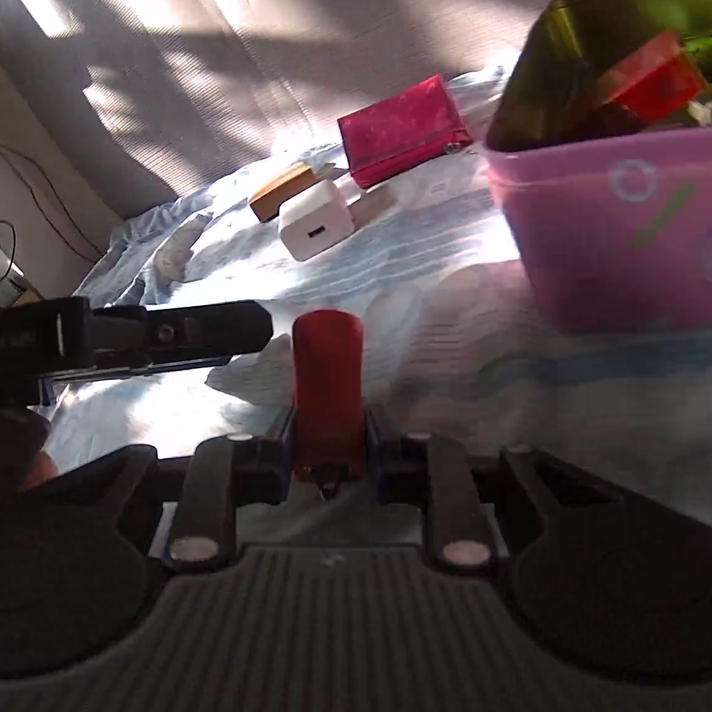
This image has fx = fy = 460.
Q: What's the small red plastic block's width, in cm? Reply in plain English.
A: In reality, the small red plastic block is 2 centimeters wide.
Q: Estimate the real-world distance between the bedsheet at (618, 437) and the small red plastic block at (328, 388). I need it in cm. Reply in plain English.
A: From the bedsheet to the small red plastic block it is 9 centimeters.
Q: please estimate depth for the bedsheet
I need it in cm. Reply in plain English.
A: The bedsheet lies at roughly 11 centimeters from the camera.
Q: Roughly how long would you say the small red plastic block is, in cm? Reply in plain English.
A: Along its longest axis, the small red plastic block measures 5 centimeters.
Q: Range to the small red plastic block, in cm? Reply in plain English.
A: From the lens, the small red plastic block is about 13 centimeters away.
